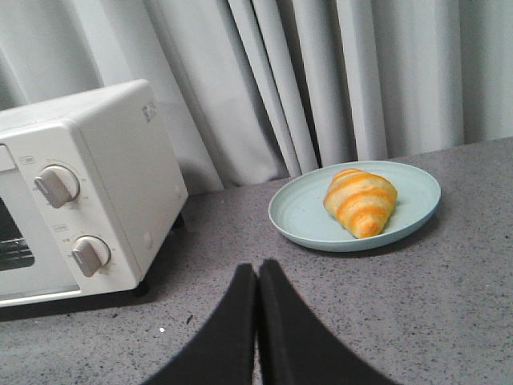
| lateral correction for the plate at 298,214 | Right. |
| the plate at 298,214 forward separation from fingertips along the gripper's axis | 36.0 cm. |
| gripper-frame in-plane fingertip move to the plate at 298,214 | Right 5.5 cm, down 14.3 cm. |
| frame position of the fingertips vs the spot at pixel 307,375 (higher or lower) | Higher. |
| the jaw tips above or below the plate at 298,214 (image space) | Below. |
